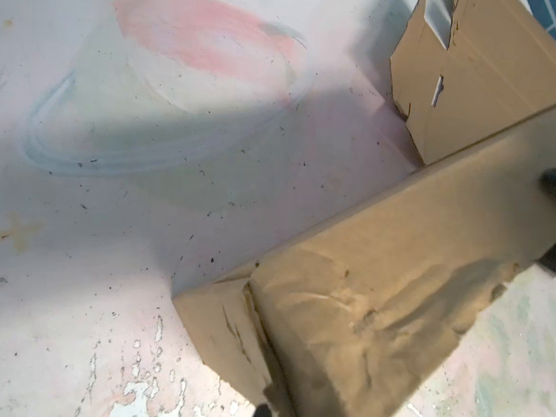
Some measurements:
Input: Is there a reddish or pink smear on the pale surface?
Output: Yes, there is.
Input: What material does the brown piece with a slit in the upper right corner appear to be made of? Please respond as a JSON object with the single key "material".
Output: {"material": "cardboard"}
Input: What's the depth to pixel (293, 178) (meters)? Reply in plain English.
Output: The estimated depth of pixel (293, 178) from the camera is 0.303 meters.
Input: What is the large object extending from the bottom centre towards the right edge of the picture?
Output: A creased brown box or package
